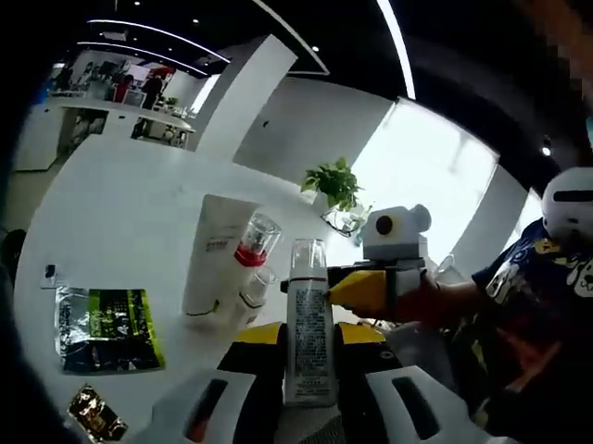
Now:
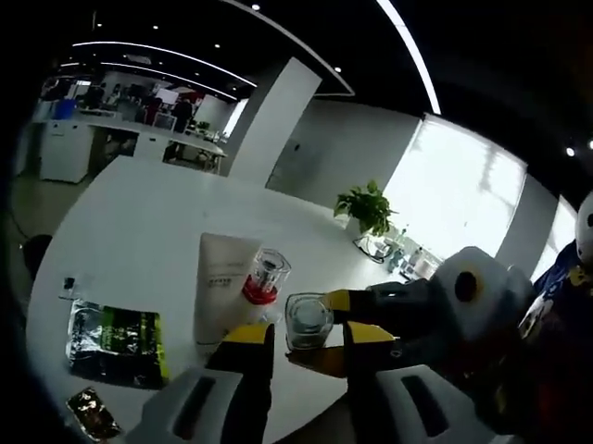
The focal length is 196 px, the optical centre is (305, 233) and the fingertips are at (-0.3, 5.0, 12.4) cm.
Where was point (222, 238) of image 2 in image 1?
[222, 200]
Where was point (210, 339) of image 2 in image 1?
[202, 310]
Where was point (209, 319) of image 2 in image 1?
[202, 288]
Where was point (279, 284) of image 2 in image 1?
[269, 246]
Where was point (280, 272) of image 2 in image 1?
[271, 234]
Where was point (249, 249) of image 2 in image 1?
[245, 211]
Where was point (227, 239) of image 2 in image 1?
[226, 201]
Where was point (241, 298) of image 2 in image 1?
[233, 261]
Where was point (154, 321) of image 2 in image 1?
[141, 298]
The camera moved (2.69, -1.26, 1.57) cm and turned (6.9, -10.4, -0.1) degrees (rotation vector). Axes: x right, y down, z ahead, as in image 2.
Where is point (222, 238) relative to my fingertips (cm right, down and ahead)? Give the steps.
Same point in image 1: (222, 200)
Lens distortion: small
With the camera's turn undone = (222, 200) rotated by (-6.9, 10.4, 0.1) degrees = (262, 225)
Shift in x = 262 - 222 = 40 px
Pixels from centre = 262 - 305 = -43 px
Depth = (focal length * move right - pixels from centre * move ahead) / shift = (196 * 2.69 - (-43) * 1.57) / 40 = (527.24 - (-67.51)) / 40 = 594.75 / 40 = 14.9 cm
Right of the camera ~ -6.7 cm
Down from the camera ~ 0.4 cm
From the fingertips = (right, down, depth) - fingertips = (-6.7, 0.4, 14.9) - (-0.3, 5.0, 12.4) = (-6.4, -4.6, 2.5) cm
Between the fingers? no
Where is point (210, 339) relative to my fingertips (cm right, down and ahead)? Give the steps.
Same point in image 1: (202, 310)
Lens distortion: too large to triangulate
Estimated depth ~ 18.9 cm
Right of the camera ~ -11.3 cm
Down from the camera ~ 12.8 cm
From the fingertips = (right, down, depth) - fingertips = (-11.3, 12.8, 18.9) - (-0.3, 5.0, 12.4) = (-11.0, 7.8, 6.5) cm
Between the fingers? no
